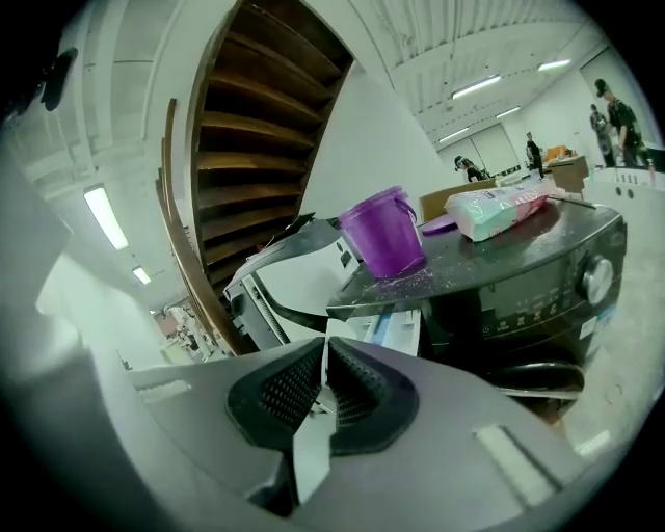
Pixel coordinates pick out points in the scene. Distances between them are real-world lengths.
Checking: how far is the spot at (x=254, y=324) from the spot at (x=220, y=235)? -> 90.8 cm.
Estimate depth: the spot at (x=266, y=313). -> 64.8 cm.
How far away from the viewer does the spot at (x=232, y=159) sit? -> 93.2 cm.
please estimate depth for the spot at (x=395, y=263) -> 31.1 cm.
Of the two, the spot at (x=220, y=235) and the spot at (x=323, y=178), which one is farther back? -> The spot at (x=323, y=178).
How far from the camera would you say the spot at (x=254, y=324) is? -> 72.5 cm.
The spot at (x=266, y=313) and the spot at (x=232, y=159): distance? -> 111.4 cm.
